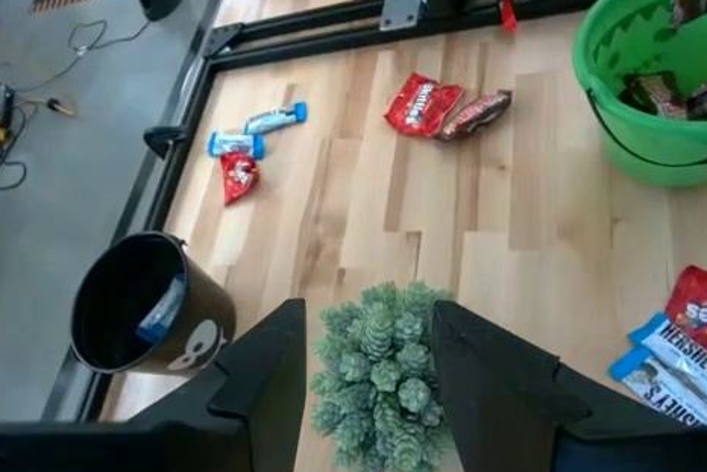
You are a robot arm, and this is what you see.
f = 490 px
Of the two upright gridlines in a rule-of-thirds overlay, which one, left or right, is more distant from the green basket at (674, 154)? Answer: left
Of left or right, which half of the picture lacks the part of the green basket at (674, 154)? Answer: left
